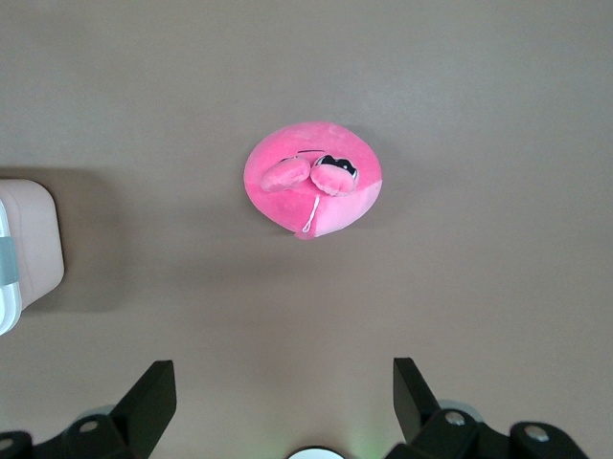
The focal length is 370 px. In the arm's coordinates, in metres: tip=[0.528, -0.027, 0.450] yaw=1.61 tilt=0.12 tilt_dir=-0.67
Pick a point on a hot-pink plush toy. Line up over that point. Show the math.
Hot-pink plush toy: pixel (311, 174)
Spot straight below the gripper: (317, 226)
Error right in the picture ≈ -0.004 m
Error up in the picture ≈ 0.068 m
Picture right, in the arm's axes = (cos(yaw), sin(yaw)) = (cos(1.61), sin(1.61)) = (-0.039, 0.999)
Picture up, in the arm's axes = (-sin(yaw), cos(yaw)) = (-0.999, -0.039)
Move = error right · picture right + error up · picture up = -0.004 · (-0.039, 0.999) + 0.068 · (-0.999, -0.039) = (-0.068, -0.007) m
Goal = tip + move = (0.528, -0.027) + (-0.068, -0.007) = (0.460, -0.034) m
Length of the move = √((-0.068)² + (-0.007)²) = 0.068 m
Lined up before the move (within 0.02 m)? 0.068 ≥ 0.02, so no
